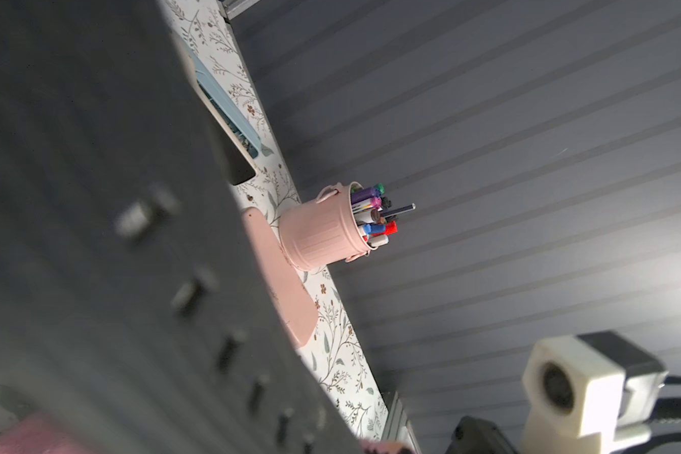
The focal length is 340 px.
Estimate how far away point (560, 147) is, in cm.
50.4
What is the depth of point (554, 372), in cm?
15.9
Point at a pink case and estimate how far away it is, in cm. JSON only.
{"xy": [289, 295], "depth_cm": 41.5}
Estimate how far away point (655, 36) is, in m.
0.438
